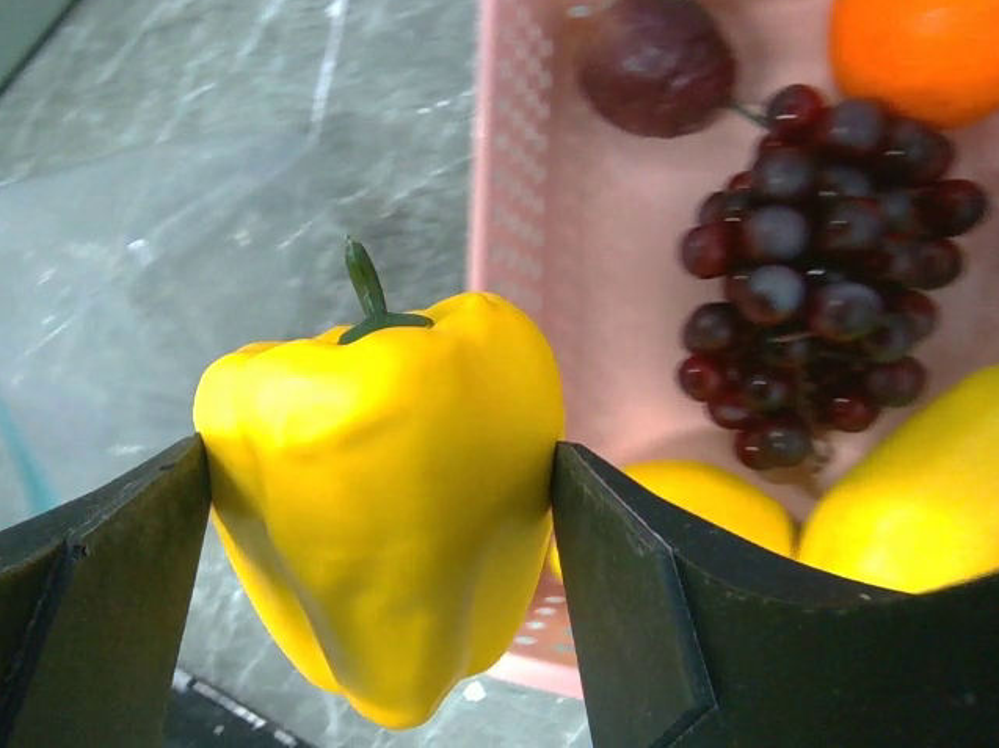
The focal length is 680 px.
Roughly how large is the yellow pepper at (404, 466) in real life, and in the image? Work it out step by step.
Actual size ~ 8.3 cm
Opposite edges: (252, 605), (545, 339)
Size in the image = sqrt((545 - 252)**2 + (605 - 339)**2) = 396 px
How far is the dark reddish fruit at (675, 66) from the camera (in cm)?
26.5
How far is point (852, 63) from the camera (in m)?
0.24
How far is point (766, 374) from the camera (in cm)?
25.3
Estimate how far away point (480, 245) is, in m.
0.26
